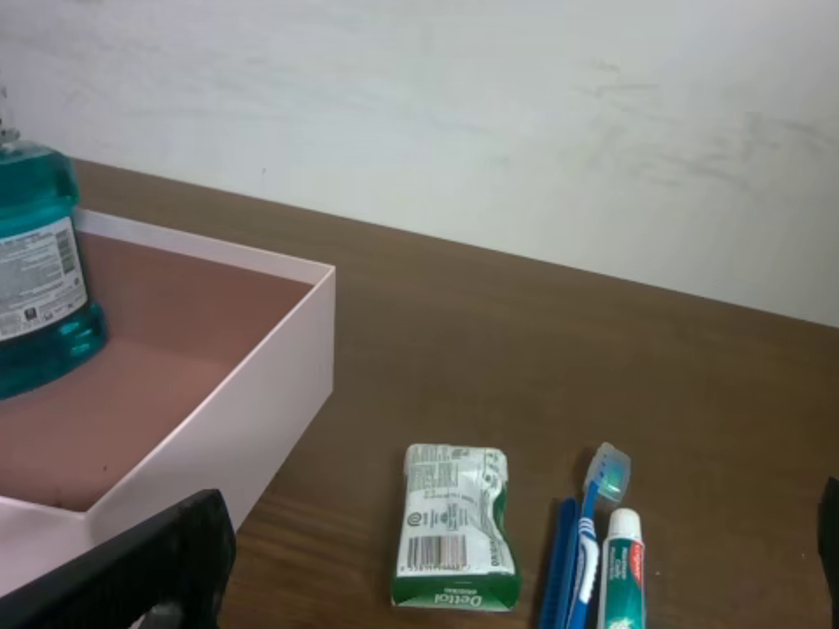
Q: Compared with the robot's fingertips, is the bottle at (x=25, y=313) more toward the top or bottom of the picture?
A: Top
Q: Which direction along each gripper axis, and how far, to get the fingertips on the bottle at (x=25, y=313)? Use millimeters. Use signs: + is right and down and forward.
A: (-265, 58, 207)
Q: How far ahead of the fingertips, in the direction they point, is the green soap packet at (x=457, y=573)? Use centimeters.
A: 10.1
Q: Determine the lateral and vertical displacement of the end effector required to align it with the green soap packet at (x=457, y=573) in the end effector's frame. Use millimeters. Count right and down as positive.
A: (-21, 130)
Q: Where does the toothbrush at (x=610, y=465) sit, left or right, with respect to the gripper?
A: right
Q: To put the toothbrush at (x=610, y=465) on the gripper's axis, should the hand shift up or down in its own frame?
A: down
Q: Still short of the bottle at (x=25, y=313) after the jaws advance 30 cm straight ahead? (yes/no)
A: No
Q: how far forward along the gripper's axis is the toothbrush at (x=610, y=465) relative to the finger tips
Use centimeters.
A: 20.3
